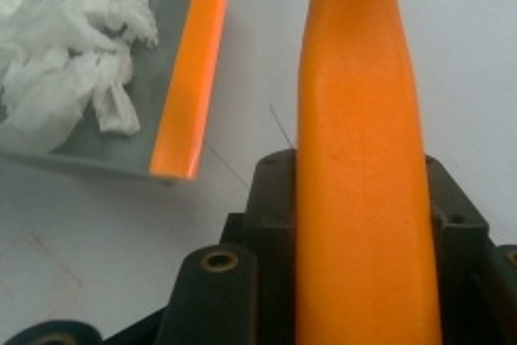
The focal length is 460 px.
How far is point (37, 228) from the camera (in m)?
0.220
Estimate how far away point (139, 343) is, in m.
0.066
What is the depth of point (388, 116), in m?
0.083
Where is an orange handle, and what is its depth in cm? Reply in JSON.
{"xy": [369, 339], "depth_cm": 7.0}
